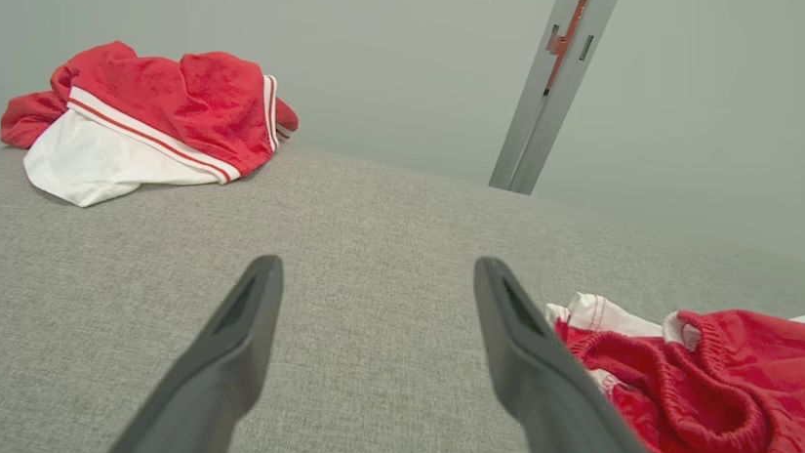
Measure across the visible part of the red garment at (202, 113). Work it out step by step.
True size ≈ 22.5 cm
Opposite edges: (52, 88), (294, 129)
Size in the image = √((294 − 52)² + (129 − 88)²) = 245 px
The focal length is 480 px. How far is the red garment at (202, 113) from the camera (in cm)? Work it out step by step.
Depth = focal length × true size / size in the image = 480 × 22.5 / 245 = 44.1 cm
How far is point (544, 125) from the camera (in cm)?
73.5
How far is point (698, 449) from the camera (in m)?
0.197
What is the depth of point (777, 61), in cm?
65.0
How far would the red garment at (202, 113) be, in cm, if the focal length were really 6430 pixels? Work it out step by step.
Depth = focal length × true size / size in the image = 6430 × 22.5 / 245 = 590.5 cm
